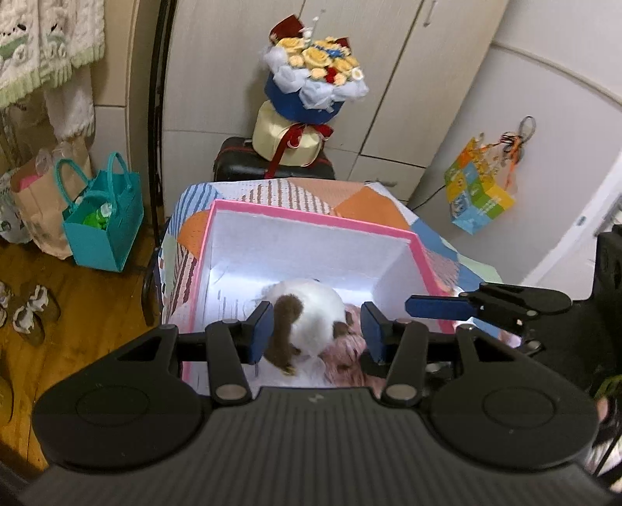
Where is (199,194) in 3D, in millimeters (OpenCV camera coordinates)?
(-186, -74, 445)

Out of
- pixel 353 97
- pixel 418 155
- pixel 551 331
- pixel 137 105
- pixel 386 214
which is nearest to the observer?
pixel 551 331

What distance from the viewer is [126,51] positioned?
63.8 cm

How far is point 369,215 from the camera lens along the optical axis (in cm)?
48.8

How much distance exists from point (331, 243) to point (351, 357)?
0.364 ft

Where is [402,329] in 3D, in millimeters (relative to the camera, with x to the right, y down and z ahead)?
(33, 33, 102)

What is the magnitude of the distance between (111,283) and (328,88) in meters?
0.985

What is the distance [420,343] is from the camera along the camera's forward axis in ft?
0.271

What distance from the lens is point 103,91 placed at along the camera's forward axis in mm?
706

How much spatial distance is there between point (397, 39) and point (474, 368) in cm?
96.5

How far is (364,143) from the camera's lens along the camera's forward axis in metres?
1.011

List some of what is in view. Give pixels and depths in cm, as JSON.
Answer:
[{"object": "teal bag", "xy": [105, 218], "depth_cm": 69.2}, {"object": "flower bouquet", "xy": [315, 74], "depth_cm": 54.5}, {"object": "pink-rimmed white box", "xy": [311, 218], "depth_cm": 26.1}, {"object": "dark suitcase", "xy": [241, 164], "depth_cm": 74.8}, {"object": "pink fuzzy plush", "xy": [348, 358], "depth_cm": 24.9}, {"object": "colourful gift bag", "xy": [478, 187], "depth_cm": 75.2}]

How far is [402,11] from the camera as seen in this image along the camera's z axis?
654 mm

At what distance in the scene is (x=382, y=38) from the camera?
72.2cm

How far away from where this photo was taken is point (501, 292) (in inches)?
7.36

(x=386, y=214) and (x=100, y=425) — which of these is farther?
(x=386, y=214)

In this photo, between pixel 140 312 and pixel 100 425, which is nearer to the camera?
pixel 100 425

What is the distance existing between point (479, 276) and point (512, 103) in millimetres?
691
